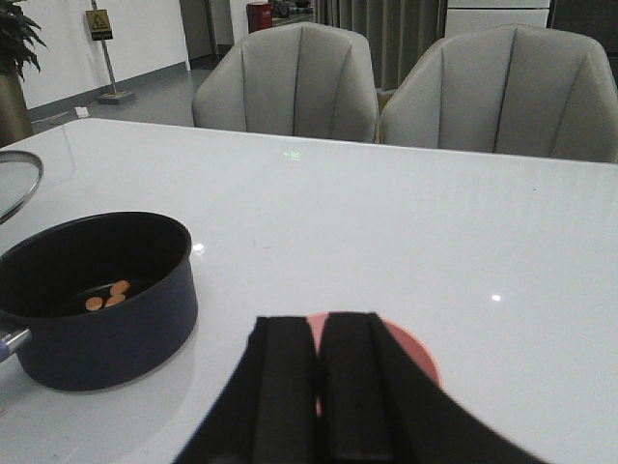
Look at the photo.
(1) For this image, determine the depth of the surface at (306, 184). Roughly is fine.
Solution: 76 centimetres.
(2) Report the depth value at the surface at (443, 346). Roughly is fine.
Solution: 43 centimetres.
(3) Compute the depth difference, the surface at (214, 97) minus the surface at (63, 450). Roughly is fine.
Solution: 87 centimetres.
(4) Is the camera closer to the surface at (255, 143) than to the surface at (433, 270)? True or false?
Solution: False.
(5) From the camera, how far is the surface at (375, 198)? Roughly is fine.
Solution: 70 centimetres.
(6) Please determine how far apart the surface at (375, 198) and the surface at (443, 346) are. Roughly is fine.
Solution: 31 centimetres.
